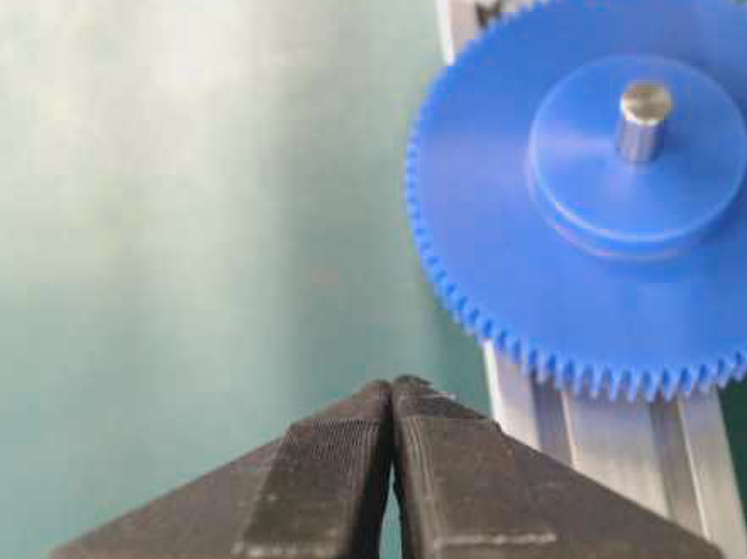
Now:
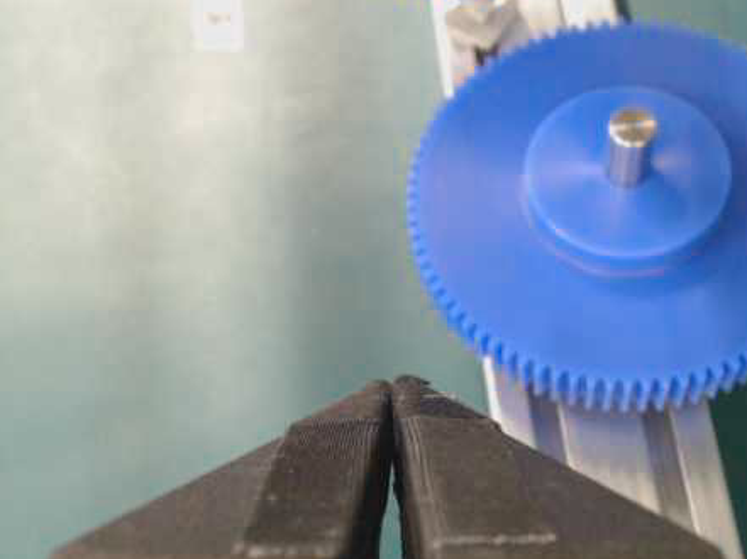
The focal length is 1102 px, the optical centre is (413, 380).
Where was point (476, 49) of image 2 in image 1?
[477, 7]
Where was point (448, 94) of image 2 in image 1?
[448, 57]
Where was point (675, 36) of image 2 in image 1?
out of view
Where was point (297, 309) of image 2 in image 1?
[289, 283]
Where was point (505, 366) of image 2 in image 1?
[508, 353]
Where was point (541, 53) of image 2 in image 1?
[548, 15]
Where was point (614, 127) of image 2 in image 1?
[626, 102]
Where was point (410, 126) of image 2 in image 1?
[407, 87]
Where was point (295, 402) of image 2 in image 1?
[287, 382]
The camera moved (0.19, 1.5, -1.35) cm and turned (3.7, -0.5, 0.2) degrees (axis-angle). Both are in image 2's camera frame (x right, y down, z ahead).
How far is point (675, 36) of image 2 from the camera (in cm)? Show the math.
Match in image 1: out of view, so can't triangulate
Depth by eye ≈ 32.2 cm
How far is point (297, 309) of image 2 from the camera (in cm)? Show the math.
Match in image 1: (289, 283)
Lens distortion: small
Corrected for the turn = (289, 283) rotated by (-3.7, 0.5, -0.2) degrees = (299, 355)
Shift in y = 355 - 309 = 46 px
Pixels from centre = 355 - 380 = -25 px
Depth = (focal length · move down - pixels from centre · move ahead) / shift = (1102 · 1.5 - (-25) · (-1.35)) / 46 = (1653 - 33.75) / 46 = 1619.25 / 46 = 35.2 cm
